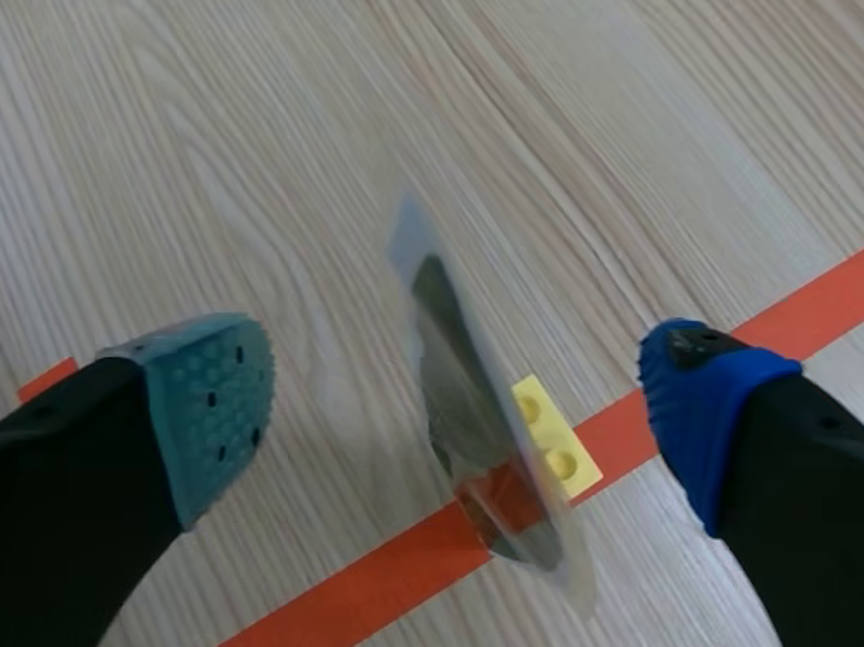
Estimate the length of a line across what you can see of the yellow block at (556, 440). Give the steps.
Actual span ~ 3.9 cm
Opposite edges: (520, 382), (587, 489)
Apparent span = sqrt((587 - 520)**2 + (489 - 382)**2) = 126 px
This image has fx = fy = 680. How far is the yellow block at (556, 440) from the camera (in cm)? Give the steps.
Depth = focal length * actual span / apparent span = 680 * 3.9 / 126 = 21.0 cm
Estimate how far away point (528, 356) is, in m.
0.22
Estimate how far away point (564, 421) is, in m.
0.21
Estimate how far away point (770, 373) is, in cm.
10.1
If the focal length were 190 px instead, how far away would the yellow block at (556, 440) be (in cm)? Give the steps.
Depth = focal length * actual span / apparent span = 190 * 3.9 / 126 = 5.9 cm
